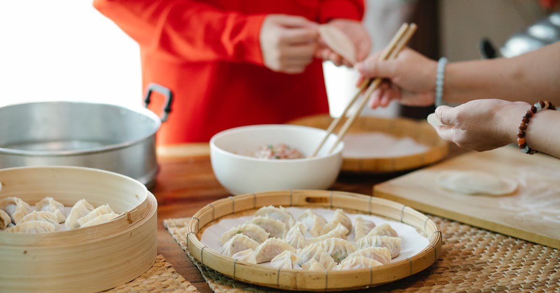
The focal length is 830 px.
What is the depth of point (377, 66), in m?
1.211
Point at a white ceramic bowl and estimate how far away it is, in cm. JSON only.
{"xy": [274, 169], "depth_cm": 105.6}
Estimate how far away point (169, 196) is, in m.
1.114
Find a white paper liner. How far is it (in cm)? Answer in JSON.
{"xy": [402, 230], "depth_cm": 97.2}
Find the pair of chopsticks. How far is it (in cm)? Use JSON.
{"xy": [372, 87], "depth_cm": 120.4}
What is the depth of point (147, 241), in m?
0.886
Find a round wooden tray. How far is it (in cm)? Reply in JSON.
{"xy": [311, 275], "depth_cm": 82.8}
